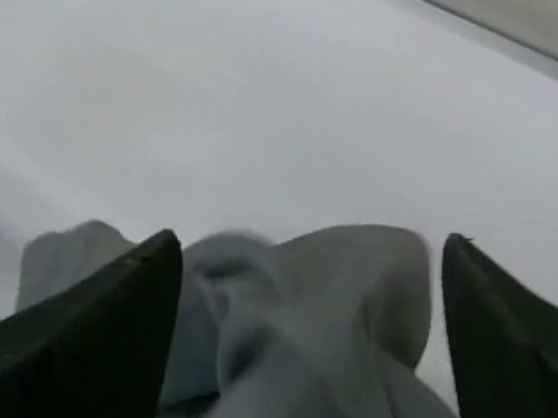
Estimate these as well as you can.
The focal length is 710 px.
**Question:** distance camera point (217,113)
Roughly is fine. Spell it out.
**Answer:** Six hundred forty-six millimetres

**Question:** Estimate the extra distance from the camera to point (465,322) compared with point (42,361). Roughly is fine. Spell it out.
**Answer:** Thirty-six millimetres

**Question:** Which one is more in the foreground, point (156,377) or point (191,207)?
**Answer:** Point (156,377)

**Question:** What's the camera depth reading for point (106,200)? Roughly is fine. Spell it out.
**Answer:** Six hundred twenty-nine millimetres

**Question:** Please report the distance between the lens and point (496,232). Roughly is fine. Spell it out.
**Answer:** Five hundred sixty-four millimetres

